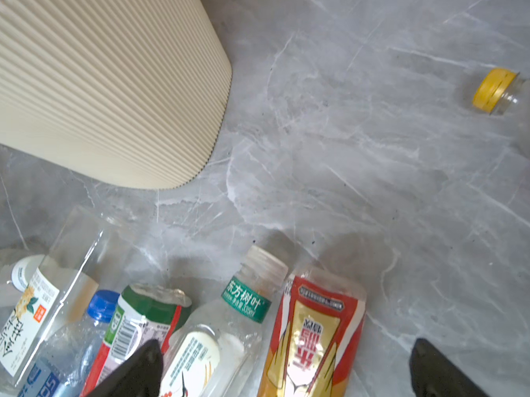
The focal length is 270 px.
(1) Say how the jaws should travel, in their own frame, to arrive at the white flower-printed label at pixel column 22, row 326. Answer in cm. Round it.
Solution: 26 cm to the left, 13 cm down, 12 cm forward.
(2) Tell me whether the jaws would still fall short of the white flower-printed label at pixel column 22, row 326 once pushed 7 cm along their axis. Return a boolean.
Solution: True
